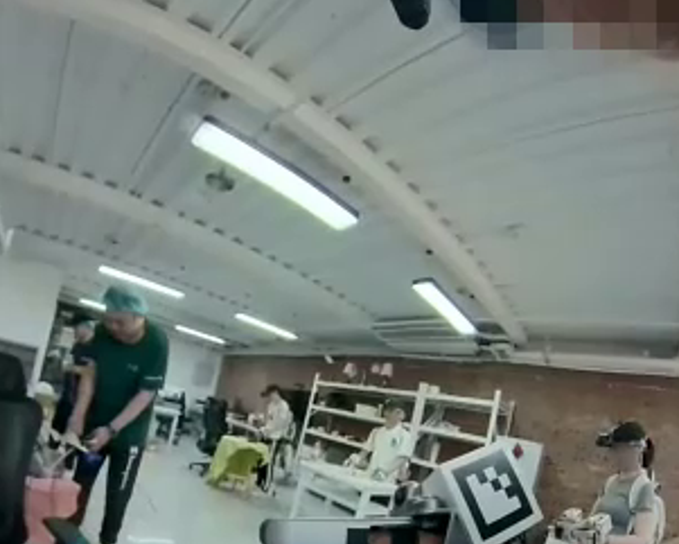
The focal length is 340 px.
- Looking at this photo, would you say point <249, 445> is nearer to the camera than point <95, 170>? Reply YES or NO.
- NO.
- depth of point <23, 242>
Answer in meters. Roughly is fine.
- Approximately 3.6 m.
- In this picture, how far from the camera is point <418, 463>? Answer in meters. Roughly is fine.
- Approximately 3.7 m.
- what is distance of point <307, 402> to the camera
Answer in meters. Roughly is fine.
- Approximately 4.7 m.
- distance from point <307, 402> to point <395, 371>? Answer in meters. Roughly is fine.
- Approximately 1.3 m.
